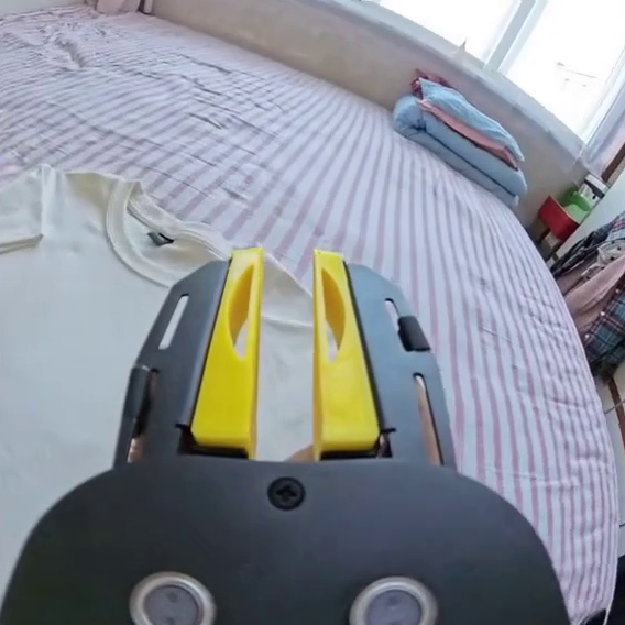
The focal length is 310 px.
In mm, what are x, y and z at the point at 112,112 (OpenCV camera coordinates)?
(-497, -476, 552)

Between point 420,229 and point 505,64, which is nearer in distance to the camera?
point 420,229

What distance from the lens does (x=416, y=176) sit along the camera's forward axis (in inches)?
37.99

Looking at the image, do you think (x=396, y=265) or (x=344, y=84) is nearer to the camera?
(x=396, y=265)

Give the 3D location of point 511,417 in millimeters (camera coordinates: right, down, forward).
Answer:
(358, 202, 489)

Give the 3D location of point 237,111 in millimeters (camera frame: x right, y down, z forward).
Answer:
(-220, -587, 764)

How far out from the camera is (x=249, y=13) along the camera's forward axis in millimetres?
1274

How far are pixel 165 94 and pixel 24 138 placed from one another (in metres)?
0.451

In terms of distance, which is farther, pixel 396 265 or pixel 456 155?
pixel 456 155

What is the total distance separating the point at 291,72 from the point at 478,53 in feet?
4.487

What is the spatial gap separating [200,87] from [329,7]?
1203 millimetres

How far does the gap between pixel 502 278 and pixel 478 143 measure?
829 millimetres

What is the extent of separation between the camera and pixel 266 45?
55.92 inches

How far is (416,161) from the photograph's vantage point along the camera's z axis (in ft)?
3.483

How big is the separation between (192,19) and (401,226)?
2029 mm

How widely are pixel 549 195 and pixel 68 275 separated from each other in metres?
2.722

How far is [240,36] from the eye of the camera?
1388 mm

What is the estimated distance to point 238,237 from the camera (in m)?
0.485

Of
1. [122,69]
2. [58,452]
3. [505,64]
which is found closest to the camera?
[58,452]

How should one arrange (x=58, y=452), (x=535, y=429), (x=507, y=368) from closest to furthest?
(x=58, y=452), (x=535, y=429), (x=507, y=368)

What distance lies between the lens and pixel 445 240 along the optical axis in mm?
781

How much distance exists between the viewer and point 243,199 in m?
0.547

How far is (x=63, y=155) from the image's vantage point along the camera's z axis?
427mm
